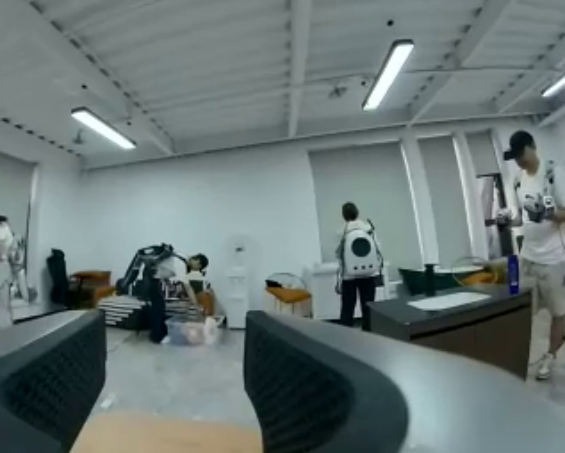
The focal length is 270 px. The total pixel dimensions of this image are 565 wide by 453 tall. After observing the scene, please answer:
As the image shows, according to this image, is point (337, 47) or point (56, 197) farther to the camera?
point (56, 197)

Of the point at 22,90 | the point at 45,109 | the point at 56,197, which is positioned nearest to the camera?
the point at 22,90

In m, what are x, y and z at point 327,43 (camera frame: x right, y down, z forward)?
(0.526, -1.643, 2.288)

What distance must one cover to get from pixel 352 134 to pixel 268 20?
2676mm

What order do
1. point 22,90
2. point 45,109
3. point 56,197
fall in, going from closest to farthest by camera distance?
1. point 22,90
2. point 45,109
3. point 56,197

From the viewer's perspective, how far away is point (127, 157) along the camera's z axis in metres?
3.870

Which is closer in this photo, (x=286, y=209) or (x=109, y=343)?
(x=109, y=343)

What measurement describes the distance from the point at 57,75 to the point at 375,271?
373.8cm

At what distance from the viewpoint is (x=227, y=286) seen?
392.6 centimetres

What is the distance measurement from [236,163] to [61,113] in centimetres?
264.4

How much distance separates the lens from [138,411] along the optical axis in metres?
1.510

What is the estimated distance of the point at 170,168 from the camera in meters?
4.018

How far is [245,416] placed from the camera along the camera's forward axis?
1.669 metres

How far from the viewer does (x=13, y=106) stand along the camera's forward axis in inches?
72.78

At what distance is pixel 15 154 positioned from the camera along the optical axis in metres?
2.368

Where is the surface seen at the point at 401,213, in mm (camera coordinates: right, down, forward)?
(1789, -163, 4240)

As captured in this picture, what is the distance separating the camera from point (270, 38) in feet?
6.784

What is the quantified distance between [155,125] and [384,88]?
2.774 m

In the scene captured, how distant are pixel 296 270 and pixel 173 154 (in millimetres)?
2531

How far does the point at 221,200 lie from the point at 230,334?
189.6 centimetres

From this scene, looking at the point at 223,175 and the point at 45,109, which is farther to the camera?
the point at 223,175

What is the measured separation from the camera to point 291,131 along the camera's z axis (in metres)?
3.743

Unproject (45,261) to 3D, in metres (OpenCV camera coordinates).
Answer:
(-3.455, 0.688, 3.041)
